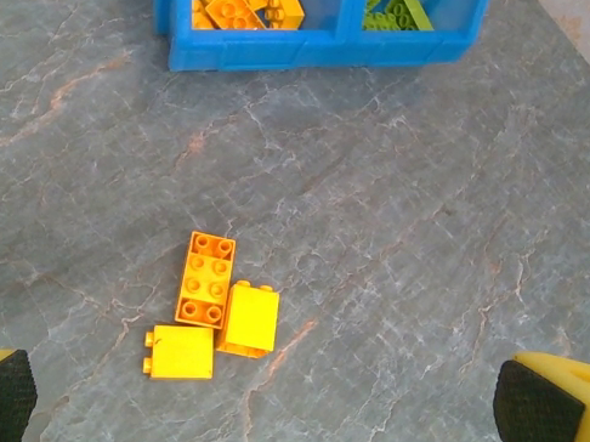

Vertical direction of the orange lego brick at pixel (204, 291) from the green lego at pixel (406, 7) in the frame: down
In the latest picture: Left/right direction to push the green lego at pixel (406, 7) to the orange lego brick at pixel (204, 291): left.
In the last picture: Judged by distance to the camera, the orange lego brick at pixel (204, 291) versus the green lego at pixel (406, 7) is closer.
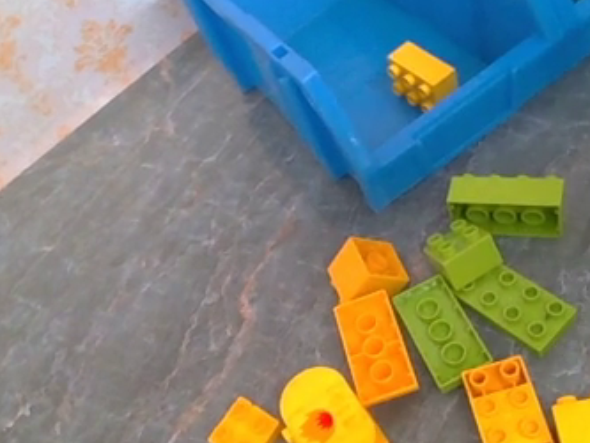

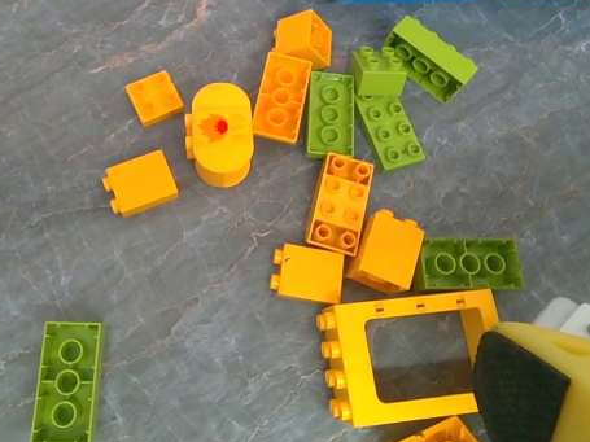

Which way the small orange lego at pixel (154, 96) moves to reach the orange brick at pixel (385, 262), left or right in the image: right.
